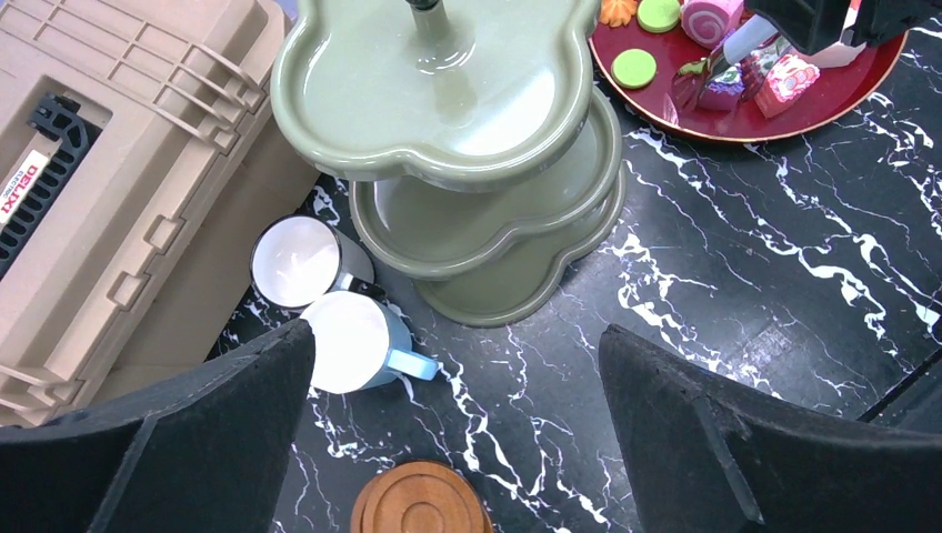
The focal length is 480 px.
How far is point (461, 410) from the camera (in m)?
0.471
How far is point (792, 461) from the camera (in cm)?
6.2
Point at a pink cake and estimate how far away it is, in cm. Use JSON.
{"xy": [793, 74], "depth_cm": 44.3}
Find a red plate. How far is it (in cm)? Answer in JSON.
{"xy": [845, 86], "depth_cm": 46.6}
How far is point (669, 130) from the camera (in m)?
0.486
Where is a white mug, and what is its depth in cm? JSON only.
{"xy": [364, 354], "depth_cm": 38.2}
